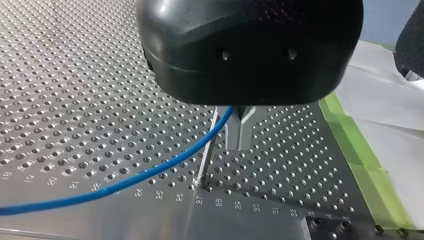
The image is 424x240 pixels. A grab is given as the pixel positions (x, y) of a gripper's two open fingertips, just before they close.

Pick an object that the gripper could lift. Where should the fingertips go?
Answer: [[133, 199], [135, 174]]

